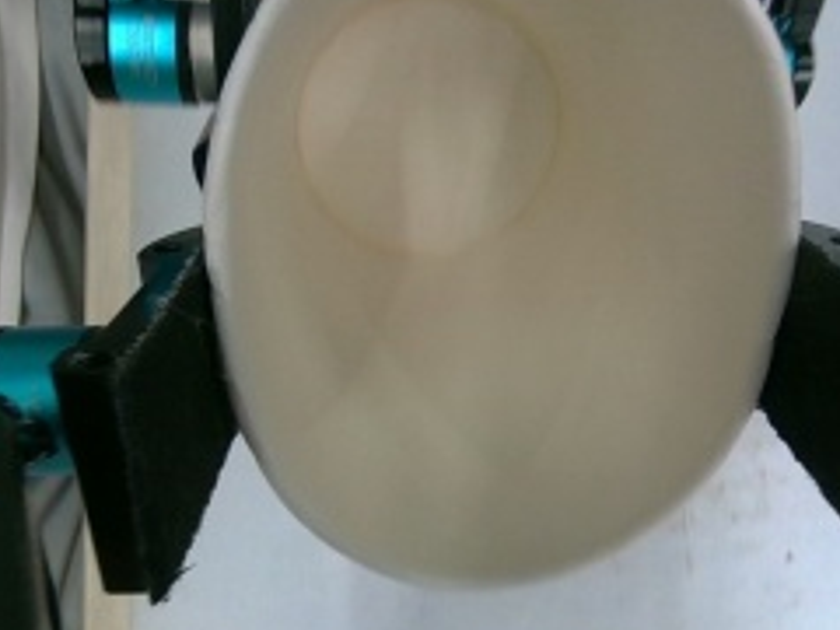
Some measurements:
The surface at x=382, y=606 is 0.0cm above the work surface.
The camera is 23.1cm above the work surface.
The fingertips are 12.1cm off the work surface.
